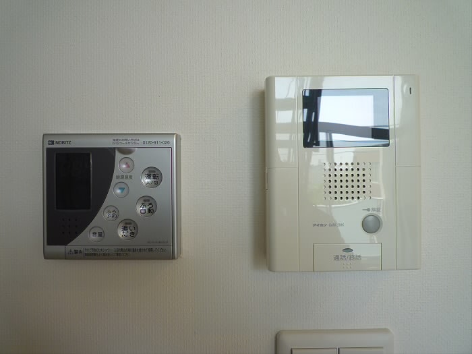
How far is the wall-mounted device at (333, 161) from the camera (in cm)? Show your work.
Endpoints: (342, 76), (342, 270)
True size ≈ 18.8 cm
Size in pixels = 270 - 76 = 194 px
Focal length ≈ 340 px
Distance from the camera = focal length · true size / size in pixels = 340 · 18.8 / 194 = 32.9 cm
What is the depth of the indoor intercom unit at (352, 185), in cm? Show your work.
Endpoints: (342, 76), (342, 271)
True size ≈ 18.9 cm
Size in pixels = 271 - 76 = 195 px
Distance from the camera = focal length · true size / size in pixels = 340 · 18.9 / 195 = 33.0 cm
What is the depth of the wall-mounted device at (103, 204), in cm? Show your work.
Endpoints: (42, 196), (180, 196)
True size ≈ 13.5 cm
Size in pixels = 180 - 42 = 138 px
Distance from the camera = focal length · true size / size in pixels = 340 · 13.5 / 138 = 33.3 cm
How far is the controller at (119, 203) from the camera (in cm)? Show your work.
Endpoints: (42, 195), (180, 195)
True size ≈ 13.6 cm
Size in pixels = 180 - 42 = 138 px
Distance from the camera = focal length · true size / size in pixels = 340 · 13.6 / 138 = 33.5 cm
